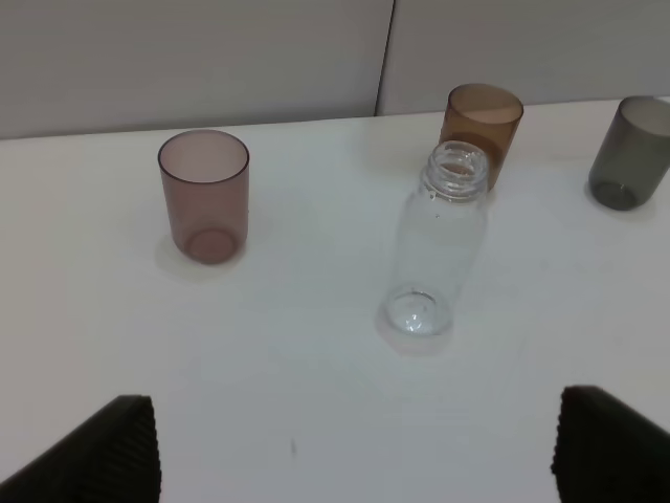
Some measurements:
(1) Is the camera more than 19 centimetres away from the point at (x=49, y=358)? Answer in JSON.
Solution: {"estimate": true}
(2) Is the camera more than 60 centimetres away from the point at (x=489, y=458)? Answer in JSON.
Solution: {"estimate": false}
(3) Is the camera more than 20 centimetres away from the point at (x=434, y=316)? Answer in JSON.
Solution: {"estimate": true}
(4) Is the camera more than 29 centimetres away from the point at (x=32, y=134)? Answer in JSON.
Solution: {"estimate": true}
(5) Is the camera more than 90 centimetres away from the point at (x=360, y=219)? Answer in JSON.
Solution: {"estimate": false}
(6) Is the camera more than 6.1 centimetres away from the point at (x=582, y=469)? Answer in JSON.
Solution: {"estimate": true}
